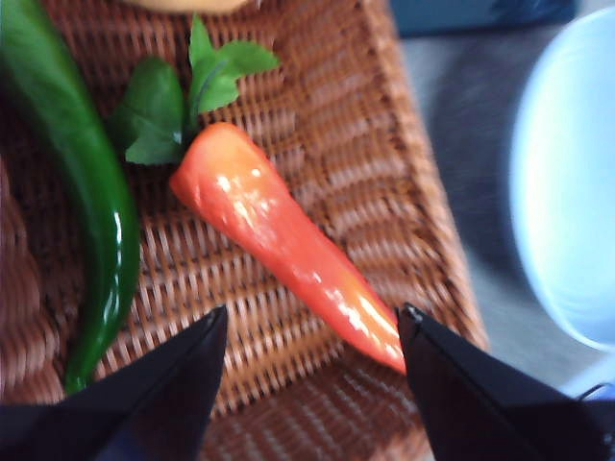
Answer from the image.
In terms of distance to the camera, which is greater: the spot at pixel x=340, y=71 or the long green pepper at x=82, y=202? Return JSON. Answer: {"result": "spot at pixel x=340, y=71"}
In terms of distance to the camera, which is greater: the spot at pixel x=558, y=287 or the spot at pixel x=310, y=132? Return JSON. Answer: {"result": "spot at pixel x=558, y=287"}
In terms of distance to the camera, which is greater: the spot at pixel x=490, y=401 or the spot at pixel x=54, y=222? Return JSON. Answer: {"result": "spot at pixel x=54, y=222"}
In terms of distance to the camera, which is greater: the spot at pixel x=352, y=374 or the spot at pixel x=575, y=235? Return JSON. Answer: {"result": "spot at pixel x=575, y=235"}
how far away is the spot at pixel x=54, y=222 from the long green pepper at x=82, y=202
Report lengths in mm. Return JSON. Answer: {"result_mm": 28}
